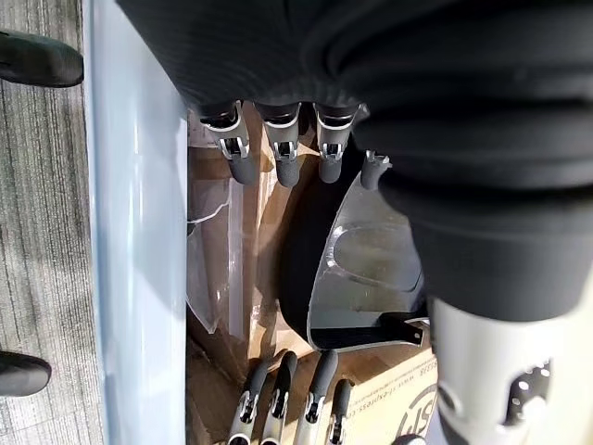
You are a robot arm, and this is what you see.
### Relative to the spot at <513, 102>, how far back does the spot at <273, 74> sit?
The depth offset of the spot at <273, 74> relative to the spot at <513, 102> is 1.1 in.

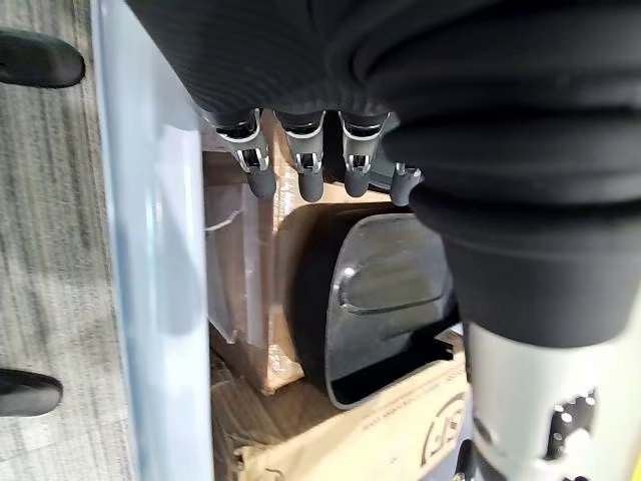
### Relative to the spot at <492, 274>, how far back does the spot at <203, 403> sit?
The depth offset of the spot at <203, 403> relative to the spot at <492, 274> is 2.8 in.

